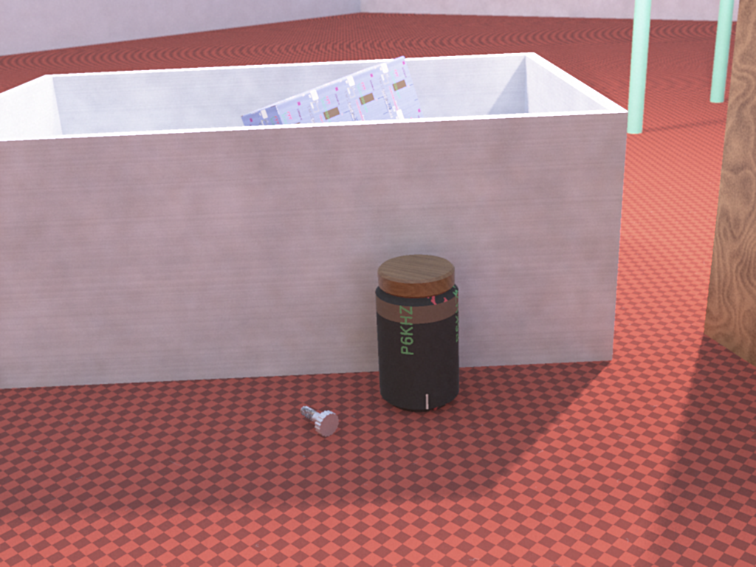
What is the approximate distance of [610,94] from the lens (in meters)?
2.025

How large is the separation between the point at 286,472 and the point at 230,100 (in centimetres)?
57.7

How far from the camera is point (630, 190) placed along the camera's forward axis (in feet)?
4.123

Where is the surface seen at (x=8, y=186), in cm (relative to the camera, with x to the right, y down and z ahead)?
(-29.9, -7.9, 69.1)

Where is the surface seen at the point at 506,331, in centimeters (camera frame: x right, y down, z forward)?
(11.2, 4.2, 74.7)

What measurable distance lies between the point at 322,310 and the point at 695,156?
36.72 inches

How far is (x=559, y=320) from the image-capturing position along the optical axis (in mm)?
744

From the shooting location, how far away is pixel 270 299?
0.732 meters

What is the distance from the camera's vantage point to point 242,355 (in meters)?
0.751

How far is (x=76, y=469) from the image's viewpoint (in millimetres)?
633

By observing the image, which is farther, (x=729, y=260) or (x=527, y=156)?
(x=729, y=260)

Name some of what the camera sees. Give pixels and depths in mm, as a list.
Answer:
- bolt [322, 421]: 652 mm

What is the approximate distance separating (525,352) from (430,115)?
41.6 cm

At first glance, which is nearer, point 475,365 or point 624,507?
point 624,507

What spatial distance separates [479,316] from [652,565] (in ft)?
0.920

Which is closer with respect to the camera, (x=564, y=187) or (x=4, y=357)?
(x=564, y=187)

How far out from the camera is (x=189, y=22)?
4065 millimetres

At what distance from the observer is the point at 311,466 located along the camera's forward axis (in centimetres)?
62.3
